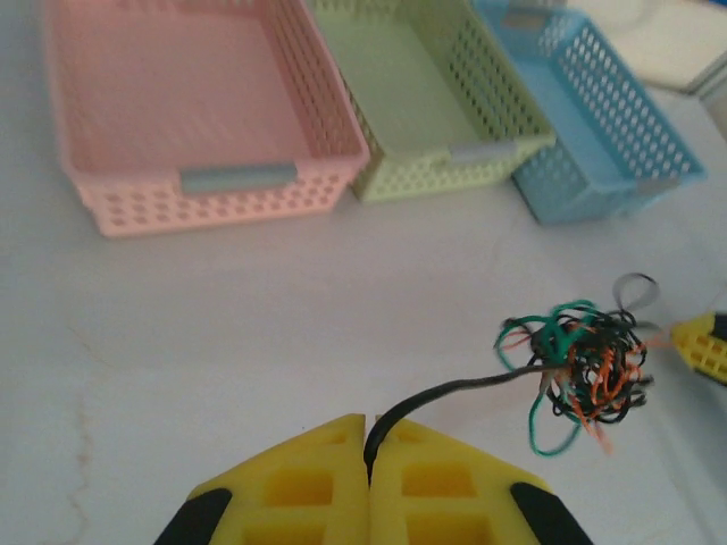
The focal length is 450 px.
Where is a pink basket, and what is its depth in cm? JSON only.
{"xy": [206, 114], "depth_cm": 41.7}
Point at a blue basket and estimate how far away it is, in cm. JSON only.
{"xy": [619, 156], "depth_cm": 59.5}
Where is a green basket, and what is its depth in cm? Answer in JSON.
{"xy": [450, 118], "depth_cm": 53.3}
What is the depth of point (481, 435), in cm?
36.0
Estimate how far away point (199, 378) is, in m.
0.312
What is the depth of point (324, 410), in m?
0.330
